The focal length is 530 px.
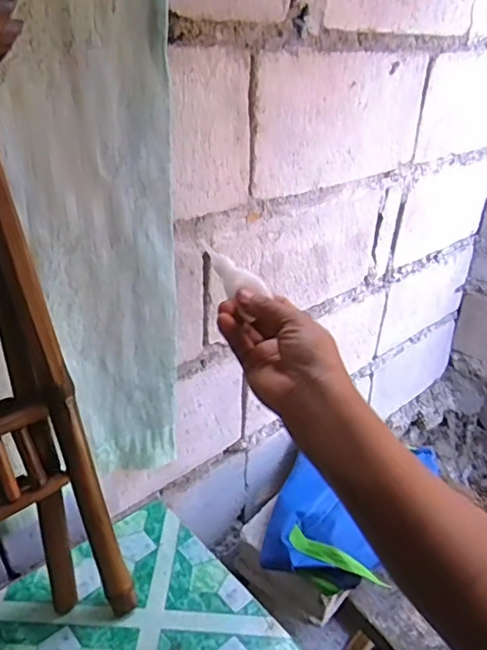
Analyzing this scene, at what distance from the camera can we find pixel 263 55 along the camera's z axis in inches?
25.72

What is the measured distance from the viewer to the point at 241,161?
695 mm

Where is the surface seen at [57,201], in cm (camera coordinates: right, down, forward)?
(-18.4, -12.3, 55.5)

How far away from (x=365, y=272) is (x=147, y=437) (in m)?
0.51

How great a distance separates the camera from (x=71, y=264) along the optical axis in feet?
1.93

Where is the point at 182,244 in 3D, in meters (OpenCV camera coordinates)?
(-0.074, -0.101, 0.679)

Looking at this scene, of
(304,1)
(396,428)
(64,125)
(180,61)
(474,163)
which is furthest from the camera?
(396,428)

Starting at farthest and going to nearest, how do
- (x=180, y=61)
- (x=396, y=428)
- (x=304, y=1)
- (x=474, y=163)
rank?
(x=396, y=428) > (x=474, y=163) > (x=304, y=1) > (x=180, y=61)

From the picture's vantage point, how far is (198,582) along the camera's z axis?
61.6 centimetres

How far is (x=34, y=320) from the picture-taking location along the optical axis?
46.8 cm

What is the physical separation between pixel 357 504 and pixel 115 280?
38.8cm

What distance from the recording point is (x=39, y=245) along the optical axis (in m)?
0.56

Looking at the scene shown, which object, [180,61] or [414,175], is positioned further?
[414,175]

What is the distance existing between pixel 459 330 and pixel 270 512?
2.576 ft

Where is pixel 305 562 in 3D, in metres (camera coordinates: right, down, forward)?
(0.101, 0.378, 0.834)

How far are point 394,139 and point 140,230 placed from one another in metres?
0.51

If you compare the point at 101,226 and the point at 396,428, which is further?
the point at 396,428

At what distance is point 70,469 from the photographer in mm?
522

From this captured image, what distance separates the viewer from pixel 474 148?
111.0cm

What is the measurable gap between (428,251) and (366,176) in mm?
343

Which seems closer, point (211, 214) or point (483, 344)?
point (211, 214)

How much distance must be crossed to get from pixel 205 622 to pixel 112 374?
304 mm

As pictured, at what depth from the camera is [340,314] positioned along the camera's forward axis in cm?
98.9
